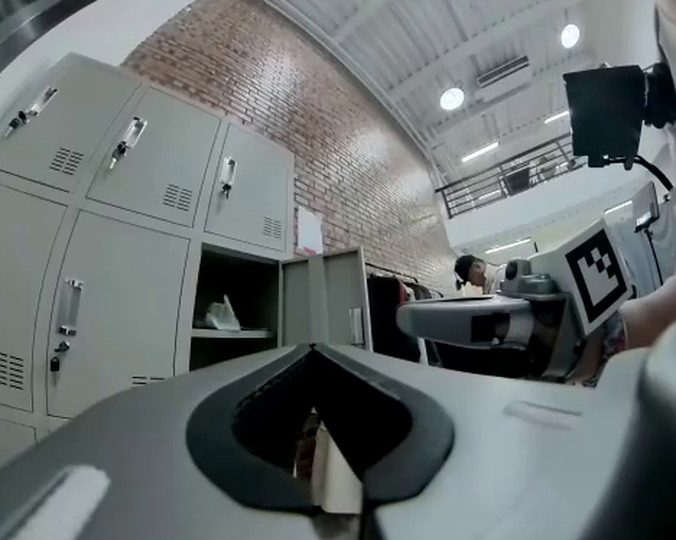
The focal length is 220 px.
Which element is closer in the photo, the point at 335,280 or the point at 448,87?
the point at 335,280

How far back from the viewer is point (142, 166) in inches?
14.15

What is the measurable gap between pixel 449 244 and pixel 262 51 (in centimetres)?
462.7

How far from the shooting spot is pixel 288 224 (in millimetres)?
699

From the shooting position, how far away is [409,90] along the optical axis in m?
3.565

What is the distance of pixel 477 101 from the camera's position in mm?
3787

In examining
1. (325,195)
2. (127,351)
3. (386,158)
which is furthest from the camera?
(386,158)

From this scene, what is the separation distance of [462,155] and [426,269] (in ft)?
13.522

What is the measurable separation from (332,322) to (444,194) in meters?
5.327

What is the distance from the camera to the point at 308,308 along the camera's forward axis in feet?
1.915

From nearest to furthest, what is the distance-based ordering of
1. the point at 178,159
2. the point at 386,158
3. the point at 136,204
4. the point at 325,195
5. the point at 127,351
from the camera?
the point at 127,351 < the point at 136,204 < the point at 178,159 < the point at 325,195 < the point at 386,158

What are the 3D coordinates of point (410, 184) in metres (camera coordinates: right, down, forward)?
(1.235, -1.394, 3.393)

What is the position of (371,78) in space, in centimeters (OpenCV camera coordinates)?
(74.2, -349.5, 315.9)

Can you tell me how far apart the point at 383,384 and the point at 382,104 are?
16.205 ft

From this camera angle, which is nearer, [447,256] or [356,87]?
[356,87]

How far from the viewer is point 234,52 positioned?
109.6 cm

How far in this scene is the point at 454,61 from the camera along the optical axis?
2.984 meters

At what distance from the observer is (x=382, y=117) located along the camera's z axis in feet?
10.809

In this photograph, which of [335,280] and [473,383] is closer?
[473,383]

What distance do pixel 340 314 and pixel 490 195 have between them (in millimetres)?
5477

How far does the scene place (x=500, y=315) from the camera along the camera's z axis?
0.145 metres

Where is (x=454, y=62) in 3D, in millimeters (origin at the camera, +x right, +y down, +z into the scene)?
(2493, -3991, 3014)

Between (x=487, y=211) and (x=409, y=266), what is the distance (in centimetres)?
309.6
